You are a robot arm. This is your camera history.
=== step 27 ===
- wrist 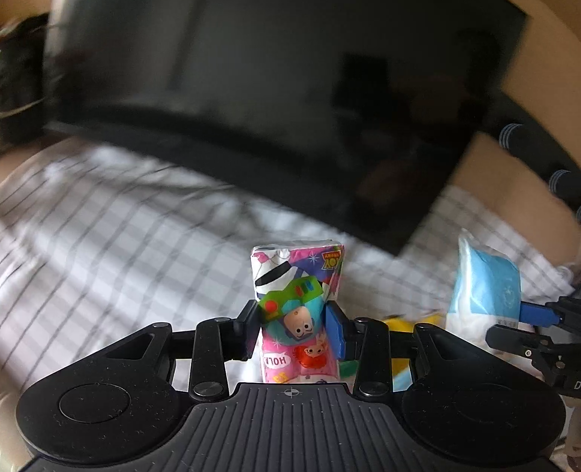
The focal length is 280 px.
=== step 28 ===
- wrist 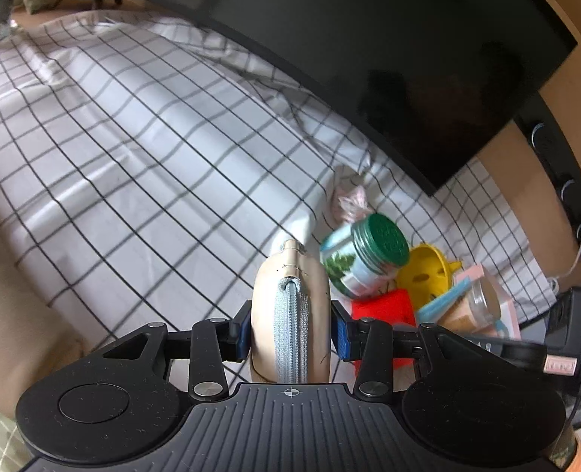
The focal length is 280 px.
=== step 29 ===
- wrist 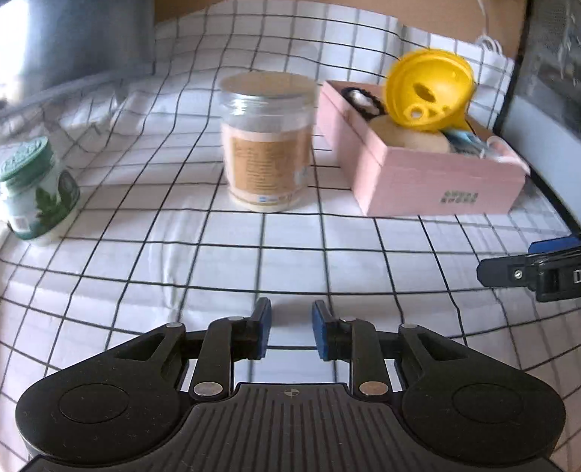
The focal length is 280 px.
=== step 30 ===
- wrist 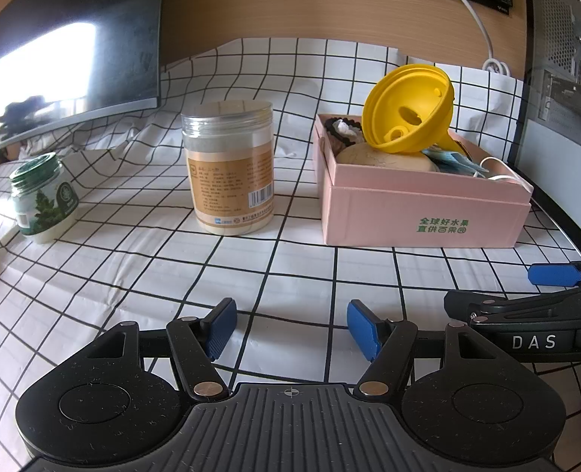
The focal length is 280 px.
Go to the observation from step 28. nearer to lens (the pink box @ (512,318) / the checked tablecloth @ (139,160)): the checked tablecloth
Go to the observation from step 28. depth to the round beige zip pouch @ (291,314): 0.105 metres
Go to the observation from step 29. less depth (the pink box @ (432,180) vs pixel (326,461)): pixel (326,461)
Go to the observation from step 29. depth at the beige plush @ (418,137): 0.233 metres
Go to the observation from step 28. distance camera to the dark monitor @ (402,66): 0.320 metres
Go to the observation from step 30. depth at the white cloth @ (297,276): 0.193 metres
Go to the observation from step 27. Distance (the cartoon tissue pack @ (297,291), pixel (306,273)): 0.011 metres
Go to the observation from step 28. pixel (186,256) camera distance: 0.230 metres
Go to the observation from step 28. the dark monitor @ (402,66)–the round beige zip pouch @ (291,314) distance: 0.379 metres
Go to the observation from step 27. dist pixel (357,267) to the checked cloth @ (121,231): 0.387 metres
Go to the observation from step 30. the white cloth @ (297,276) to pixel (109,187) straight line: 0.301 metres
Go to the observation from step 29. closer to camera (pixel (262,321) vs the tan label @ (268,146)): pixel (262,321)
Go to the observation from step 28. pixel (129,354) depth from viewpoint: 0.074 metres
